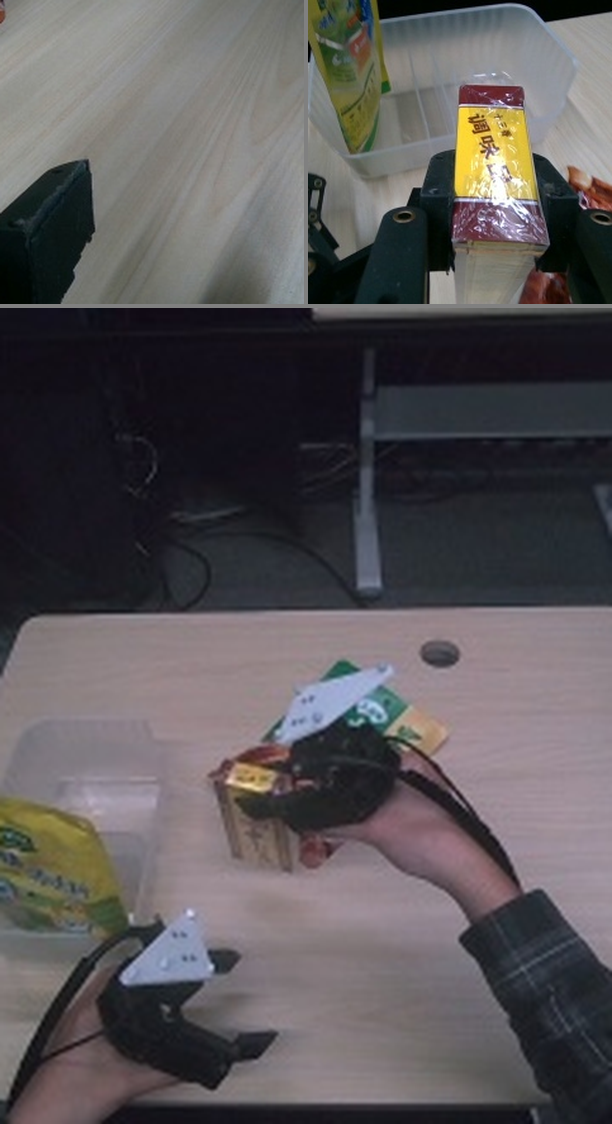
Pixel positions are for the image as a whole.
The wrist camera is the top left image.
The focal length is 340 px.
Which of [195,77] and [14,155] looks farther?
[195,77]

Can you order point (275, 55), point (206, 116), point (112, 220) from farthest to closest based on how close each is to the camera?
point (275, 55) > point (206, 116) > point (112, 220)

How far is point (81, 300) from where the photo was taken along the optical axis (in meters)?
0.12

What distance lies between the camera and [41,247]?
0.07 meters

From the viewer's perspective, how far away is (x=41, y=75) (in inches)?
6.81

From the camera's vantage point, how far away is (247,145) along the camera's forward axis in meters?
0.16

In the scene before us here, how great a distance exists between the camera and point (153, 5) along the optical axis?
205mm

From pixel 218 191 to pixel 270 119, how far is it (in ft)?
0.16

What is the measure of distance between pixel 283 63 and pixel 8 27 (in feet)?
0.49

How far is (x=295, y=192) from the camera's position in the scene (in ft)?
0.47

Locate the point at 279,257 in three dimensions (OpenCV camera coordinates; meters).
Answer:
(0.051, 0.042, 0.128)

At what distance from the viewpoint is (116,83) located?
0.564ft

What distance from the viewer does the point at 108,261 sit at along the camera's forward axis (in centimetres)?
12.7

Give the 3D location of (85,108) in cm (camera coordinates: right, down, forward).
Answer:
(-3.1, -2.0, 16.3)

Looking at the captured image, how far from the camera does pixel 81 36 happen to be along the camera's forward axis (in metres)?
0.19

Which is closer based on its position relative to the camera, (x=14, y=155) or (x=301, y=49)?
(x=14, y=155)

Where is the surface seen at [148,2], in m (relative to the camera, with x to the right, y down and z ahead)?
(-0.001, -0.090, 0.206)

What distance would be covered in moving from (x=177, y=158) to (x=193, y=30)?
8.6 cm

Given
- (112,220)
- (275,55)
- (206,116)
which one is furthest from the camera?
(275,55)

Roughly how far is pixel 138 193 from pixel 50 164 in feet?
0.13

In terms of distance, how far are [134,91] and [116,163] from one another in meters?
0.04

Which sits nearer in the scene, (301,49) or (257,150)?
(257,150)
